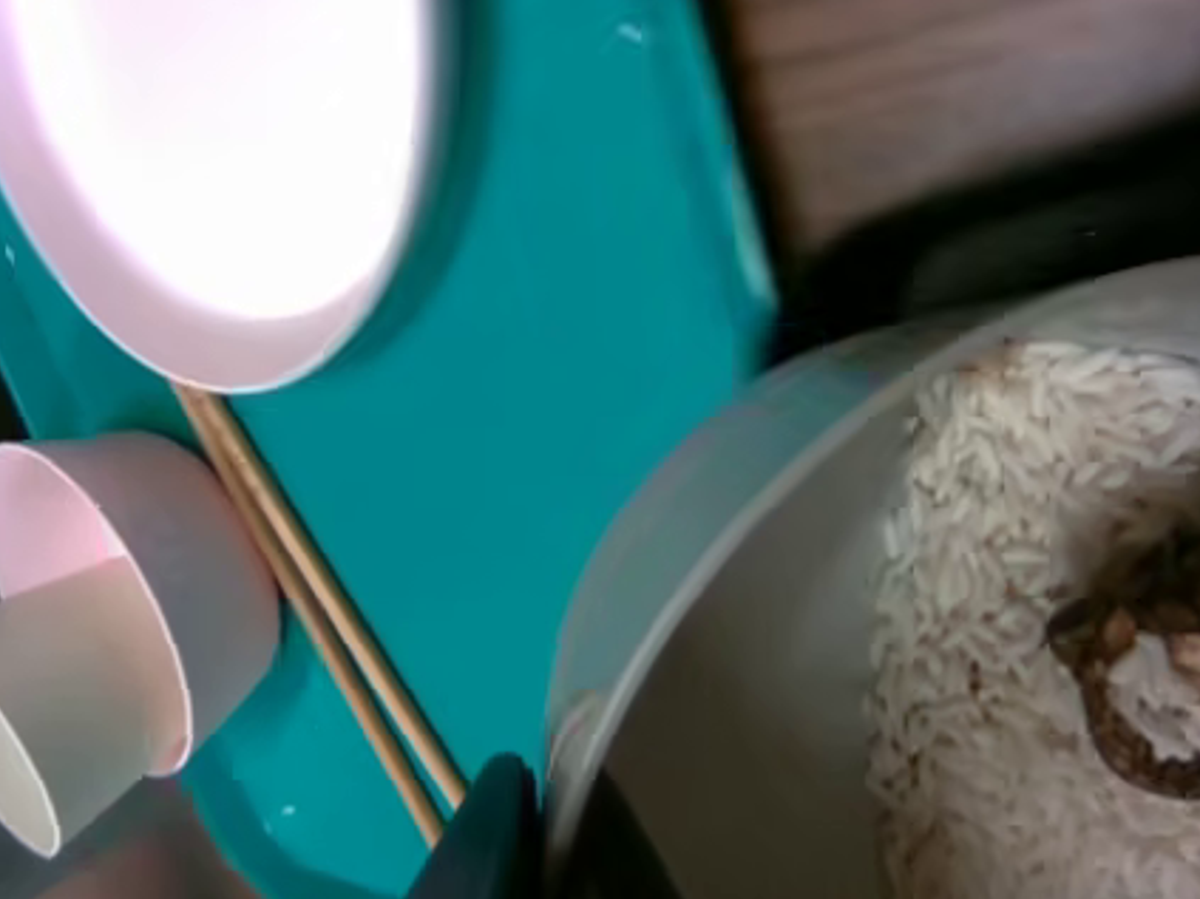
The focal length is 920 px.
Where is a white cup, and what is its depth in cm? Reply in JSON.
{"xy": [43, 716], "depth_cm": 25.0}
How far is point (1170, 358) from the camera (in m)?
0.11
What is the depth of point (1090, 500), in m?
0.12
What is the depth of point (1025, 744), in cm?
11.9
